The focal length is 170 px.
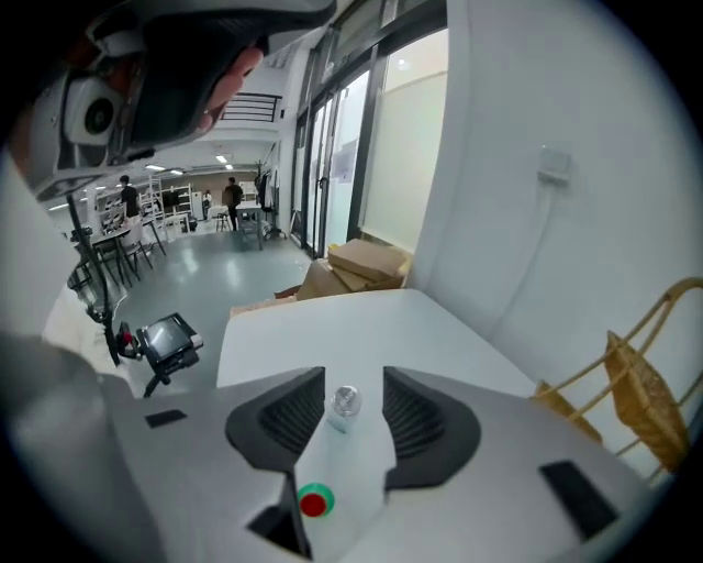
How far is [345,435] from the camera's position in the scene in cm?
17.8

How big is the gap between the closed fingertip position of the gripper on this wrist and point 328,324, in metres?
0.276

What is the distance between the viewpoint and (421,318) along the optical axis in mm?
441

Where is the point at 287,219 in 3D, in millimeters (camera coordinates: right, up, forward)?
(-1486, 1458, 3476)

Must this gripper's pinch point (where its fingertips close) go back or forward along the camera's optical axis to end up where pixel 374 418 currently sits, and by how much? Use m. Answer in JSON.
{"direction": "forward", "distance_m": 0.098}

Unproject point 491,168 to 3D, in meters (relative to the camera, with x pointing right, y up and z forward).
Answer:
(0.405, 0.337, 0.342)

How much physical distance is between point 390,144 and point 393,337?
1353mm

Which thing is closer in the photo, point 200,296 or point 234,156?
point 200,296

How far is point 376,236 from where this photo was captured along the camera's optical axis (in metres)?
1.374

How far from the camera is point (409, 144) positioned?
884 mm

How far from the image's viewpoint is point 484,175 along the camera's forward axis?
36.5 cm

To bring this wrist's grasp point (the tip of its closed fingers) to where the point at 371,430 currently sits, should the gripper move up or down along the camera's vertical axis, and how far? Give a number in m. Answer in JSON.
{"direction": "down", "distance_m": 0.153}

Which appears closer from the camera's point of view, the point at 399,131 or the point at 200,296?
the point at 399,131

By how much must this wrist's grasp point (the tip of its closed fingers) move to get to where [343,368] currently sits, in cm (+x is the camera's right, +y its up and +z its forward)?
(-1.0, -9.9, 17.2)

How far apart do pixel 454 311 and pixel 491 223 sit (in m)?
0.314

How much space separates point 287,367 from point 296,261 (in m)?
2.463

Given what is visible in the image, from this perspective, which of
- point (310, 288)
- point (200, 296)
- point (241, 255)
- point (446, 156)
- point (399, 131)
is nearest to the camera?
point (446, 156)

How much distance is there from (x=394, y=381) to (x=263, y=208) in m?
3.942

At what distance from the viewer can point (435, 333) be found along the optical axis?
0.390m

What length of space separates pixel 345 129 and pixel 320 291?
181.5 centimetres

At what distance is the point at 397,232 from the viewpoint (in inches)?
45.31

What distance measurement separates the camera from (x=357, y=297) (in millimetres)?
495

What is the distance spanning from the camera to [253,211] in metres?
2.408

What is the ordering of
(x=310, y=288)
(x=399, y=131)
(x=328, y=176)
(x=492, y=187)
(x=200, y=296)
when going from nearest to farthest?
(x=492, y=187)
(x=310, y=288)
(x=399, y=131)
(x=200, y=296)
(x=328, y=176)

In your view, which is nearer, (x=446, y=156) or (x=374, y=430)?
(x=374, y=430)

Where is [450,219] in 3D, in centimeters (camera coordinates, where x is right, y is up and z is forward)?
(33.1, 21.8, 49.4)

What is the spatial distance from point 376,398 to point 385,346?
118 mm
